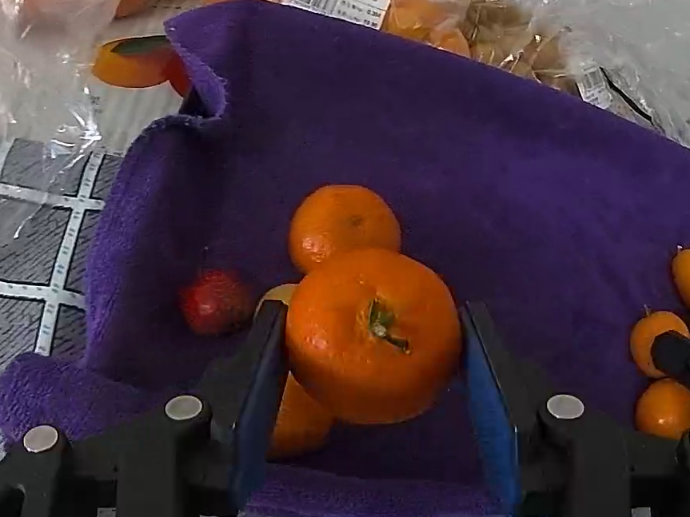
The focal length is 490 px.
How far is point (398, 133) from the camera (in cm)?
24.4
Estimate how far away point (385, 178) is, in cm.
22.5
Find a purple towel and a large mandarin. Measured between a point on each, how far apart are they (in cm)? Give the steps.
Purple towel: at (501, 178), depth ≈ 25.0 cm
Large mandarin: at (373, 342), depth ≈ 10.0 cm
Difference in the image plane ≈ 7.6 cm
Depth difference = 25.0 - 10.0 = 15.0 cm
Straight-line distance = sqrt(difference in the image plane^2 + depth difference^2) = sqrt(7.6^2 + 15.0^2) = 16.8 cm
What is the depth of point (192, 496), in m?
0.061
